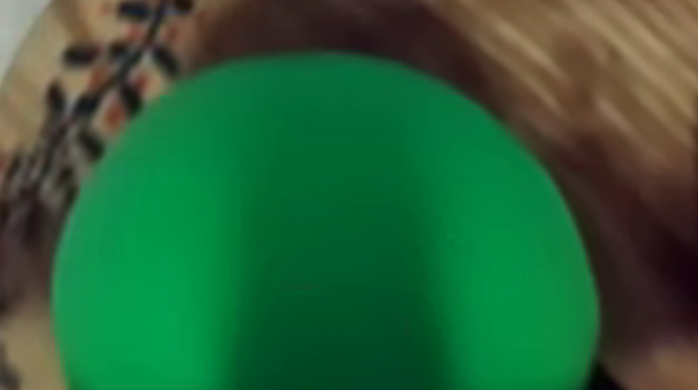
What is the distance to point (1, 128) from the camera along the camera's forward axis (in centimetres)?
20.1

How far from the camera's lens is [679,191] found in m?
0.181

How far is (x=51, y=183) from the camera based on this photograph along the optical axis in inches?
7.93

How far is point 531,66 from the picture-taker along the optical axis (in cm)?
18.2

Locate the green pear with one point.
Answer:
[323,321]

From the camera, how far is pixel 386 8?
18.4 cm

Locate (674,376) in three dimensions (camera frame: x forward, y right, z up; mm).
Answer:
(188, 66, -37)

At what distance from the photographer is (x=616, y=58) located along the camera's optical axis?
0.178 m

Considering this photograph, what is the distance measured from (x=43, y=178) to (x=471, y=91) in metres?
0.092

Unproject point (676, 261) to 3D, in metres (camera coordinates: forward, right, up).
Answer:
(0.184, 0.064, -0.013)

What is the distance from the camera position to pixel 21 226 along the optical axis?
8.04 inches

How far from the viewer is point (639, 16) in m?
0.175

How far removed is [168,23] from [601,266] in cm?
9.9
